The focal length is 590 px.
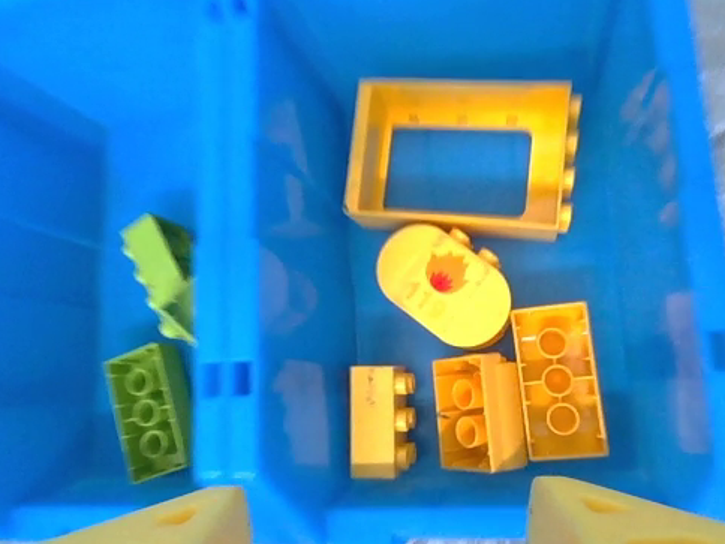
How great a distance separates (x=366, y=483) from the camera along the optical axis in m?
0.250

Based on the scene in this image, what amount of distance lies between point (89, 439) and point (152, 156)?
0.531ft

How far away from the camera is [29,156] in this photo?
30.1 cm

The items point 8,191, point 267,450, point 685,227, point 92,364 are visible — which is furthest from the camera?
point 92,364

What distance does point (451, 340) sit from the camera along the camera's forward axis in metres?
0.246

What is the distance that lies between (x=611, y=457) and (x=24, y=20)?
0.316 meters

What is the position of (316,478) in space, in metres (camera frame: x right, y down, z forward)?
(-0.017, 0.078, 0.220)

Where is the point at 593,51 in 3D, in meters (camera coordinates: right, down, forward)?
(0.102, -0.097, 0.256)

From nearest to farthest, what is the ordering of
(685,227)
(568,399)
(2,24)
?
(685,227) → (568,399) → (2,24)

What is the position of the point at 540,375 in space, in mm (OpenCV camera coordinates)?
(75, 44, 243)

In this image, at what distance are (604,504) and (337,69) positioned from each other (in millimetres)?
244

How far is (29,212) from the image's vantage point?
11.70 inches

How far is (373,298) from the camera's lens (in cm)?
29.2

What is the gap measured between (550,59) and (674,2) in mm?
106

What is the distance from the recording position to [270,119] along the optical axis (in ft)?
0.712

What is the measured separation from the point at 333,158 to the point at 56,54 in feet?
0.456

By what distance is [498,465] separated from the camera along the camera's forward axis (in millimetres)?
228

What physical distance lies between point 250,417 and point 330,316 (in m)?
0.079

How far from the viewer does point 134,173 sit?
0.346 m

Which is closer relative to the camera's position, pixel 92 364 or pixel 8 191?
pixel 8 191

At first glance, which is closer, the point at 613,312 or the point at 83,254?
the point at 613,312

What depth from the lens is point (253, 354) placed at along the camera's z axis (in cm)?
18.7

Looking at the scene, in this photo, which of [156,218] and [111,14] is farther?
[156,218]
